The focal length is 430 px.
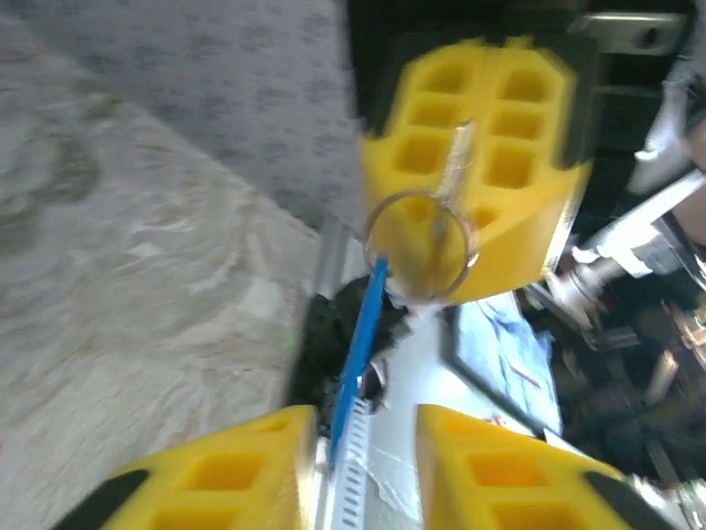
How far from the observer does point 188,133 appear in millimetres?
718

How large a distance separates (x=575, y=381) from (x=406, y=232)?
11.507 feet

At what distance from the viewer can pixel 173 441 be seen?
0.379 m

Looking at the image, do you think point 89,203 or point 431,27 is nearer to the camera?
point 431,27

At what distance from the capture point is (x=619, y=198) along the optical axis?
0.146 m

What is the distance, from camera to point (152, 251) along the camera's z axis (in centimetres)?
48.5

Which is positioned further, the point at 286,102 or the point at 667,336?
the point at 667,336

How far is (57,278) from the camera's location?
396 mm

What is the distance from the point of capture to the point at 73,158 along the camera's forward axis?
19.21 inches

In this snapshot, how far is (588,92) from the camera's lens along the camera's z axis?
0.319 feet

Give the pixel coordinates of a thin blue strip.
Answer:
[359,353]

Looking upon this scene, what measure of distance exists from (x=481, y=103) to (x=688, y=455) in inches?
144.30

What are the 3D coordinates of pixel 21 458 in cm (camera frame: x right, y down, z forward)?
(-24.0, 13.7, 30.5)

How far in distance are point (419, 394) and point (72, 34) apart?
2.440 ft

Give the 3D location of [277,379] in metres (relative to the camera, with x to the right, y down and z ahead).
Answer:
(-0.092, 0.129, 0.493)

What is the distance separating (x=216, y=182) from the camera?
24.84 inches

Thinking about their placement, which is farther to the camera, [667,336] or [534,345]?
[667,336]

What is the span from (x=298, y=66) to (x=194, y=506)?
0.673 m

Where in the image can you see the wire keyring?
[419, 246]
